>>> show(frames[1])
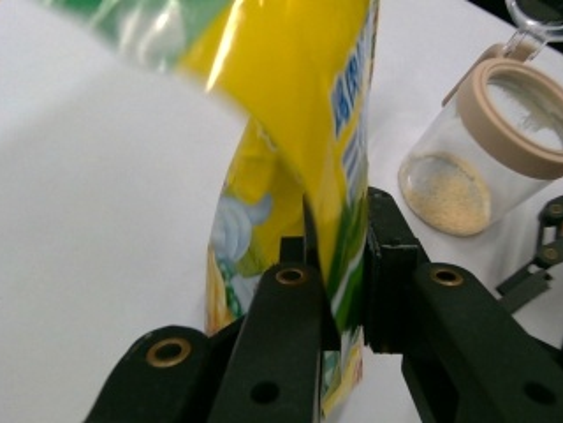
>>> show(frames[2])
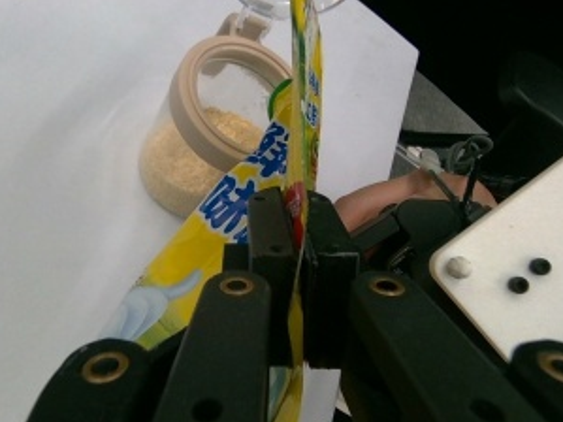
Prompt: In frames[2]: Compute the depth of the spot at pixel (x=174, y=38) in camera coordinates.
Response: 12.6in

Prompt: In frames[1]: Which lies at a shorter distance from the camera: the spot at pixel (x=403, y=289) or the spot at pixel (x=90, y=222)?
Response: the spot at pixel (x=403, y=289)

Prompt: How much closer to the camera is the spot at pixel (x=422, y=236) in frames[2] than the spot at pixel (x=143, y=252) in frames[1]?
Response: 2.2in

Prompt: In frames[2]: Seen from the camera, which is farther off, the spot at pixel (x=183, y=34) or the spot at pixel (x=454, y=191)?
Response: the spot at pixel (x=183, y=34)

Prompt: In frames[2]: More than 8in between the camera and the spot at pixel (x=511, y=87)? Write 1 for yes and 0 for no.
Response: 1

